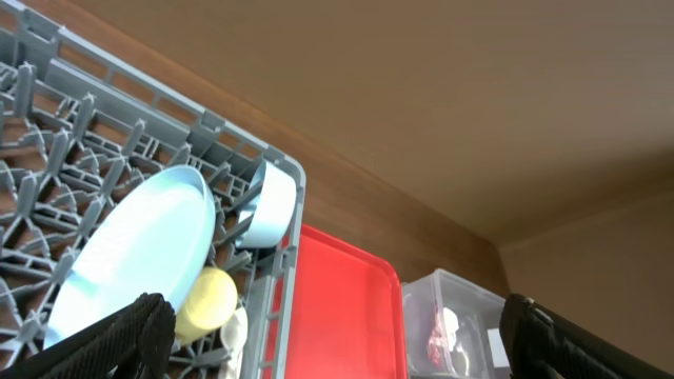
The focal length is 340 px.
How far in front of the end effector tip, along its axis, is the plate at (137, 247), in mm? 189 mm
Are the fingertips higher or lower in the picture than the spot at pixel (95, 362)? higher
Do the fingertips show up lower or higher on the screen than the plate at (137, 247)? lower
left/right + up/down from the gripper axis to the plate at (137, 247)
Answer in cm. 18.7 cm to the left; 11.5 cm down
